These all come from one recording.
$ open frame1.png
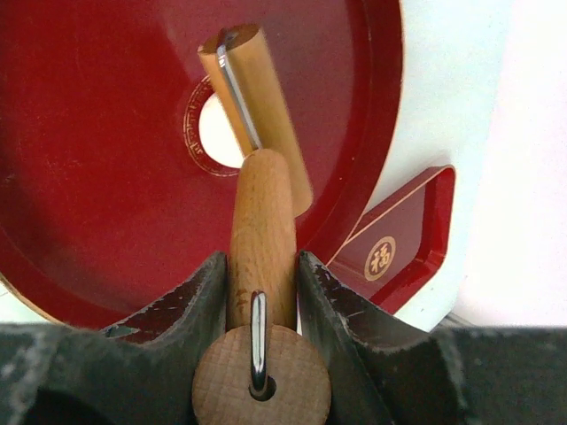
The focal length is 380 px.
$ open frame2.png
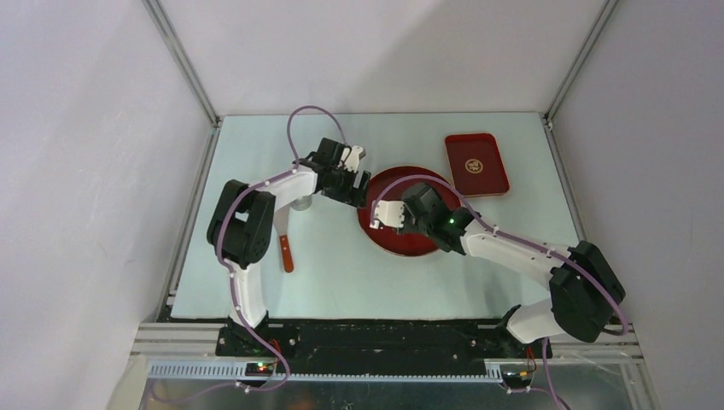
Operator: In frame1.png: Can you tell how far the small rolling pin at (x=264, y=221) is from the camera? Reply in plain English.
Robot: About 13.6 centimeters from the camera.
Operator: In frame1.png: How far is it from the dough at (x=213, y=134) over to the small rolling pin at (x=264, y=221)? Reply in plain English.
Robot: Best guess: 10.0 centimeters.
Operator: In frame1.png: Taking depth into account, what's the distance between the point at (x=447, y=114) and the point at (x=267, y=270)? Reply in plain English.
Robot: Around 38.5 centimeters, point to point.
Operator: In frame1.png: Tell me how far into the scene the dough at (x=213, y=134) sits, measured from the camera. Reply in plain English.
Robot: Roughly 21.7 centimeters.
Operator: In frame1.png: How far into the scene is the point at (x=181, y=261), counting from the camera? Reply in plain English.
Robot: About 25.8 centimeters.
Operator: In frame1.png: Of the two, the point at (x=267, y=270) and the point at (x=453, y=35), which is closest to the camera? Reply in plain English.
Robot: The point at (x=267, y=270).
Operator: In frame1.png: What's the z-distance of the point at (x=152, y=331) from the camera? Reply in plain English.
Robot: Roughly 7.2 centimeters.
